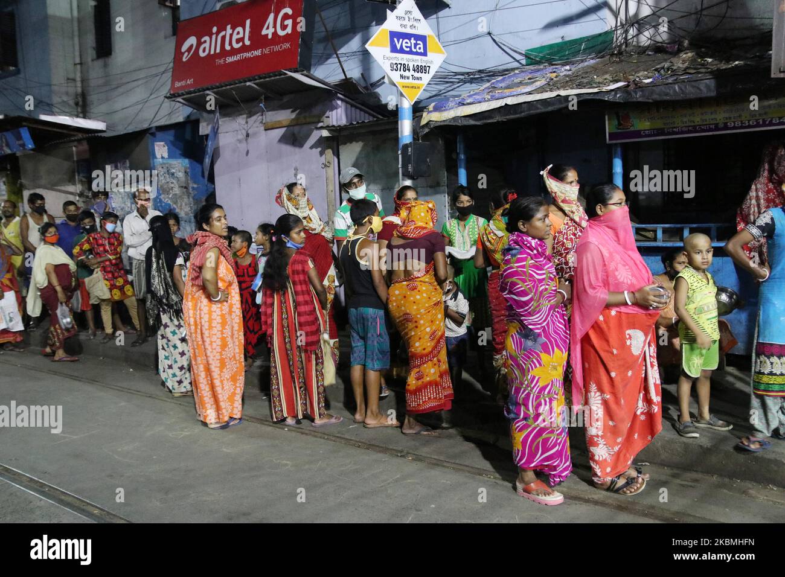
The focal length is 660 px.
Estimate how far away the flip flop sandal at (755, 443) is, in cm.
432.8
